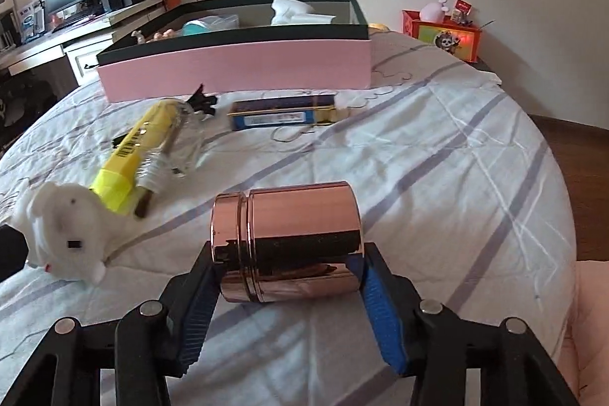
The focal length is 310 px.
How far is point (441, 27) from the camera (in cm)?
104.4
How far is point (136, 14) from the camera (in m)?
1.048
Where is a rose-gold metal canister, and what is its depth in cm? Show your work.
Position in the image: (281, 242)
Endpoints: (212, 250), (362, 236)
Size in pixels = sqrt((362 - 212)**2 + (250 - 236)**2) = 151 px
Physical size ~ 5.1 cm
Depth = focal length * physical size / size in pixels = 310 * 5.1 / 151 = 10.5 cm
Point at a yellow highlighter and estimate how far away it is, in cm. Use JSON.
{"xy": [113, 183], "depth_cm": 16.4}
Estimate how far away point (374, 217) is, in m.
0.148
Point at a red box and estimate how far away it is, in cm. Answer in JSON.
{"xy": [458, 40], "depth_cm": 105.6}
